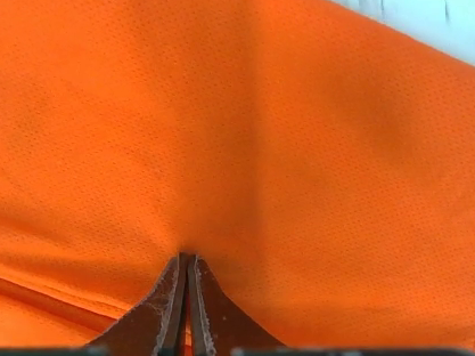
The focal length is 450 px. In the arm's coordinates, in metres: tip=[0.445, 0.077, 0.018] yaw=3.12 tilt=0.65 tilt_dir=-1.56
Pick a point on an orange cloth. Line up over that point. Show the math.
Orange cloth: pixel (66, 110)
Going straight down, the gripper lands at: (186, 269)
Gap right in the image ≈ -0.037 m
Gap up in the image ≈ 0.052 m
Image right, in the arm's axes = (cos(yaw), sin(yaw)) = (cos(3.12), sin(3.12)) = (-1.000, 0.022)
Image up, in the arm's axes = (-sin(yaw), cos(yaw)) = (-0.022, -1.000)
Move = gap right × image right + gap up × image up = -0.037 × (-1.000, 0.022) + 0.052 × (-0.022, -1.000) = (0.036, -0.053) m
Target = tip + move = (0.445, 0.077) + (0.036, -0.053) = (0.481, 0.024) m
Distance to move = √(0.036² + (-0.053)²) = 0.064 m
Lined up to begin with (within 0.02 m)? 0.064 ≥ 0.02, so no
